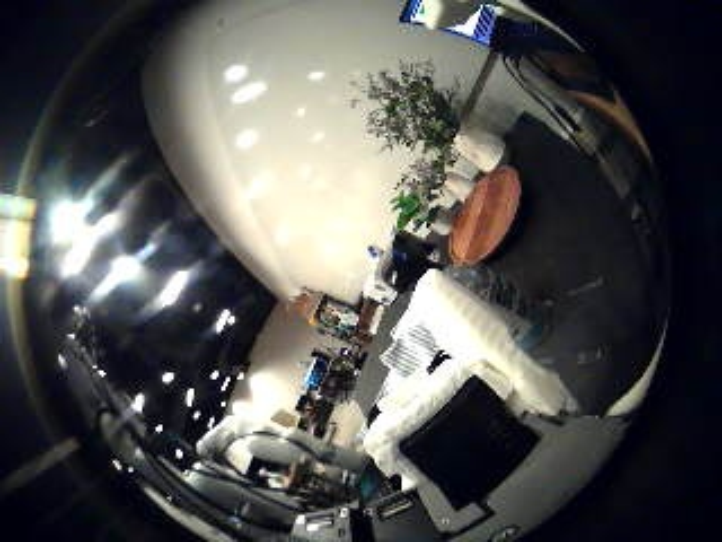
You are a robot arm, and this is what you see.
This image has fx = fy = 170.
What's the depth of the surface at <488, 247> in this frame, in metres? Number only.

0.284

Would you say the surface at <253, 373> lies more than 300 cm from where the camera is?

yes

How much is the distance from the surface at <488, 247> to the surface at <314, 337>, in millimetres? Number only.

6020

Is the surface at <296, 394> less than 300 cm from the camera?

no

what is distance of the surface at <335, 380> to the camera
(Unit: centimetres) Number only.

421.9

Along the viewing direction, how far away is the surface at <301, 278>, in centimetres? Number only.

249.6

